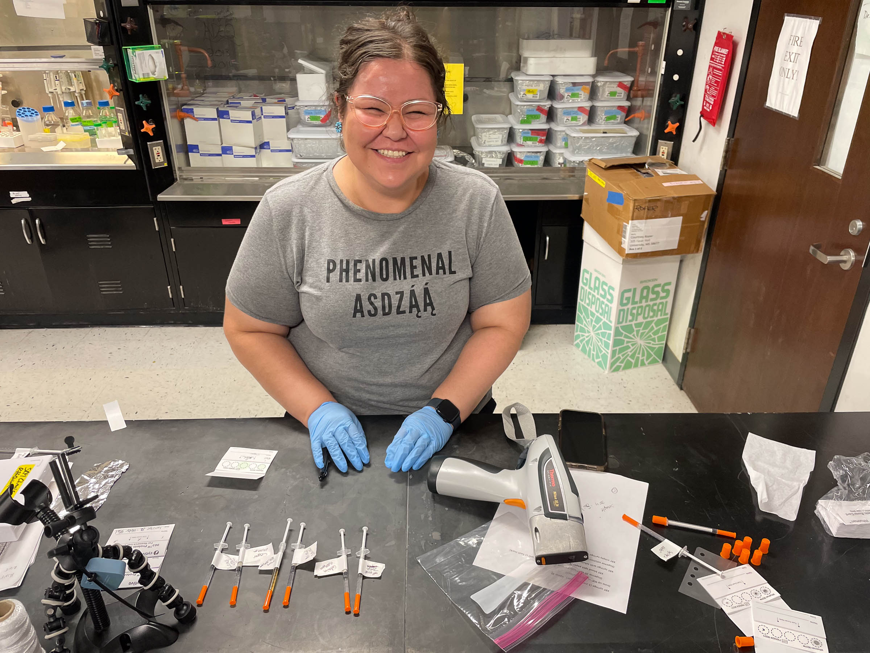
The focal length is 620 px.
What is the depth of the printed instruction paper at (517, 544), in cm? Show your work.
Endpoints: (499, 505), (637, 548)
Actual span: about 23.8 cm
Apparent span = sqrt((637 - 499)^2 + (548 - 505)^2) = 145 px
Distance = focal length * actual span / apparent span = 620 * 23.8 / 145 = 101.8 cm
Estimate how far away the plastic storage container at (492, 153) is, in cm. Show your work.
Endpoints: (473, 151), (509, 151)
Actual span: about 19.1 cm
Apparent span = 509 - 473 = 36 px
Distance = focal length * actual span / apparent span = 620 * 19.1 / 36 = 328.9 cm
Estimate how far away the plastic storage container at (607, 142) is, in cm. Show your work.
Endpoints: (567, 137), (638, 134)
Actual span: about 35.8 cm
Apparent span = sqrt((638 - 567)^2 + (137 - 134)^2) = 71 px
Distance = focal length * actual span / apparent span = 620 * 35.8 / 71 = 312.6 cm
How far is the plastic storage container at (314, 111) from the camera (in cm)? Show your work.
Endpoints: (298, 113), (331, 113)
Actual span: about 16.7 cm
Apparent span = 331 - 298 = 33 px
Distance = focal length * actual span / apparent span = 620 * 16.7 / 33 = 313.8 cm
